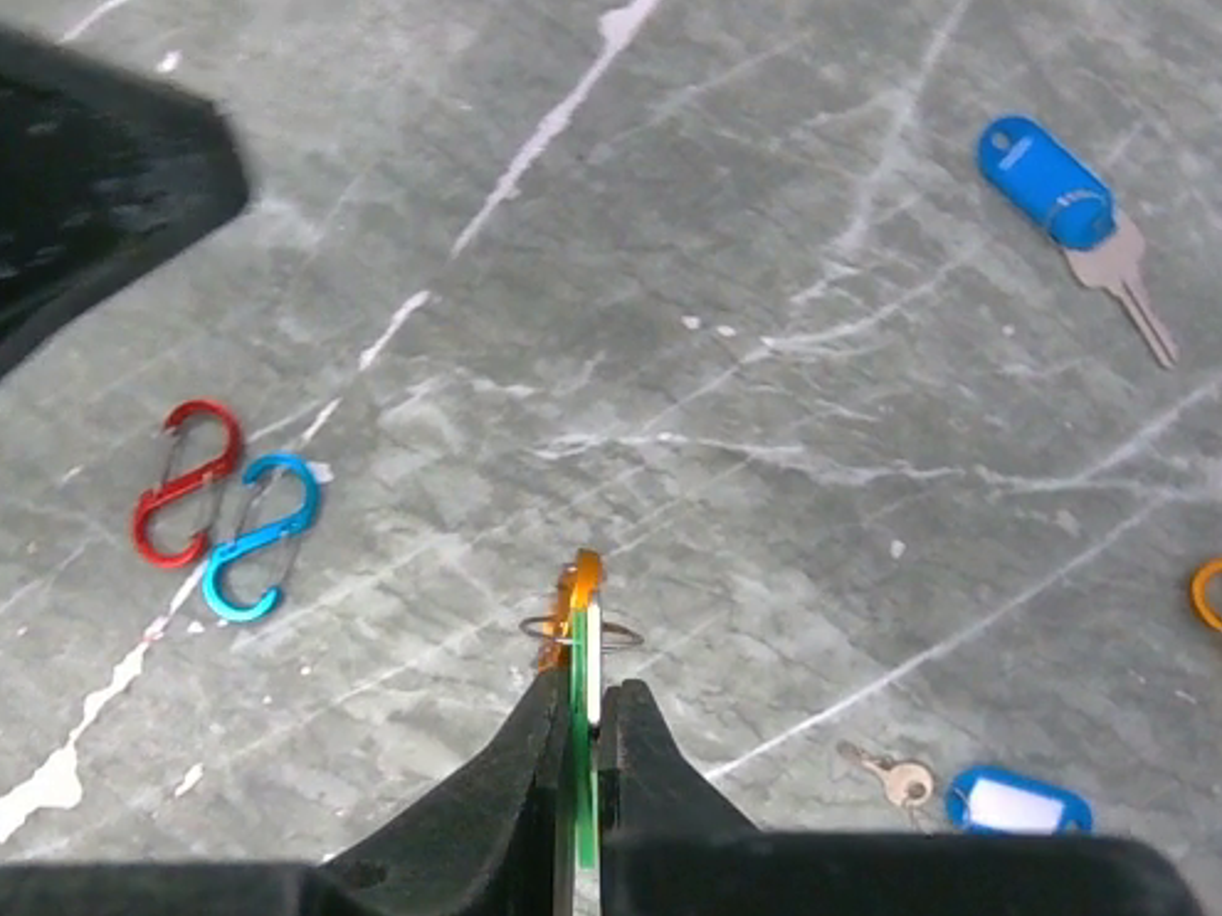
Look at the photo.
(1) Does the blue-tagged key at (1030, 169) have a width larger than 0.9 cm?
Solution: Yes.
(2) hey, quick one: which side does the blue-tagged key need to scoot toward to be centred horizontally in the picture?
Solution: Left.
